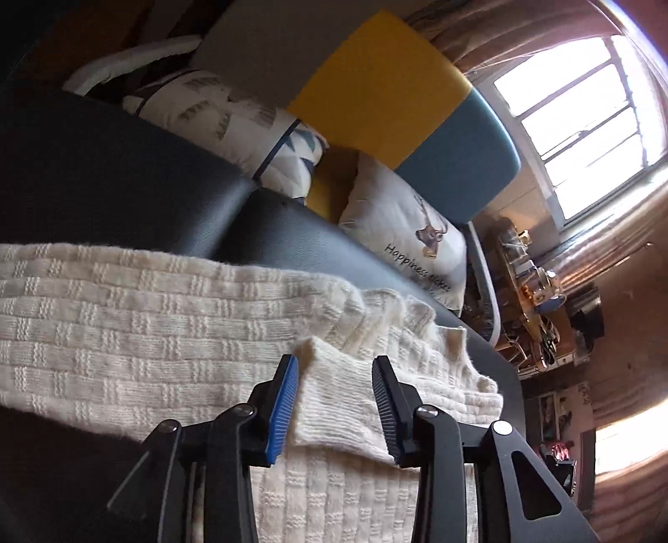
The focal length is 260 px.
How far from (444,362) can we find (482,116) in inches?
30.79

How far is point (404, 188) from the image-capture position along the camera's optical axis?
676mm

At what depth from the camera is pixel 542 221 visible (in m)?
1.086

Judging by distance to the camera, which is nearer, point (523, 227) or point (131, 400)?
point (131, 400)

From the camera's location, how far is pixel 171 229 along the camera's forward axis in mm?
190

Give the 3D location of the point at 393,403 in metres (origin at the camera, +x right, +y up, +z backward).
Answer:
(0.022, -0.039, -0.083)

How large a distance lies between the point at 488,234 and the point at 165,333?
1.470 meters

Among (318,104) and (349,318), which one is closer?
(349,318)

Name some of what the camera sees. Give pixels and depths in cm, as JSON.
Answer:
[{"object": "cream basket-weave knitted sweater", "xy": [158, 334], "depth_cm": 13.8}, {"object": "distant wooden desk", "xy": [533, 324], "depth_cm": 103.8}]

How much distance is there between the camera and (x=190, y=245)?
0.646ft

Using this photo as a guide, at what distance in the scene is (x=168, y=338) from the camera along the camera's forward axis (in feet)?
0.462

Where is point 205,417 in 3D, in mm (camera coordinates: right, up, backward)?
(-79, -78, -132)

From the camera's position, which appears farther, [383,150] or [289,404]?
[383,150]

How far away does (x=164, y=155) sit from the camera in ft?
0.679

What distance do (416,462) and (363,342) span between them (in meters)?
0.174

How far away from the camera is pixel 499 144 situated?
0.639m

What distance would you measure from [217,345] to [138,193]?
167mm

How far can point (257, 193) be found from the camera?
10.79 inches
